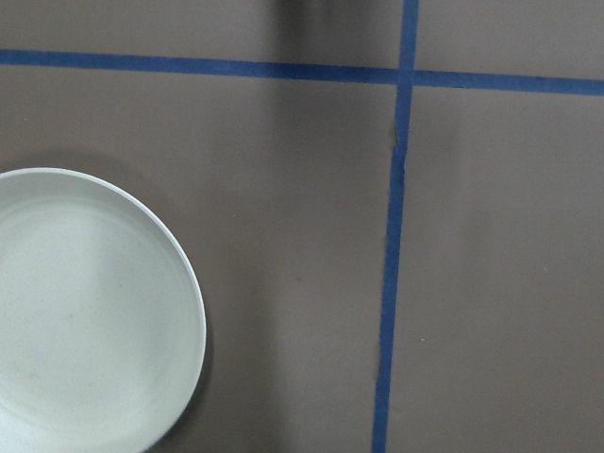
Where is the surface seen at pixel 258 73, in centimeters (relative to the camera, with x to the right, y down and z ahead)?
(-3.0, -10.1, 28.9)

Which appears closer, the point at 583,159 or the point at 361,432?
the point at 583,159

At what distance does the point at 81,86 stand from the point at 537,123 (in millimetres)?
305

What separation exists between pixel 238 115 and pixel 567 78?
0.712 ft

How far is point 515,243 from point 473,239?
0.029 metres

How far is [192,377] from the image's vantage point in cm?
29.0

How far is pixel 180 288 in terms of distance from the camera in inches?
11.54

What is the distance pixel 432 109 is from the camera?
0.944 feet

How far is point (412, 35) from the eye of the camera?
0.931 ft

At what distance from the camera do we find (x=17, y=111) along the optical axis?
0.297 metres

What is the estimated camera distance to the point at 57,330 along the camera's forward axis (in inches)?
12.17

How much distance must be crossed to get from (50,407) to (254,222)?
20.0 cm

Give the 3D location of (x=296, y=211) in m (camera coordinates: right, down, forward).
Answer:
(-0.004, -0.009, 0.297)

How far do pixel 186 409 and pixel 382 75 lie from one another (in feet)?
0.890

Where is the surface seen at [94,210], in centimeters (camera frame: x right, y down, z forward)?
(-14.0, -1.0, 29.3)

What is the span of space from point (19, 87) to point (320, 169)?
212 mm

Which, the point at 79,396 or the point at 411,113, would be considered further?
the point at 79,396

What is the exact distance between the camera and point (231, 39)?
0.288 meters

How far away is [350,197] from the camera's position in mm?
295

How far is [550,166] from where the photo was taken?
0.948 ft
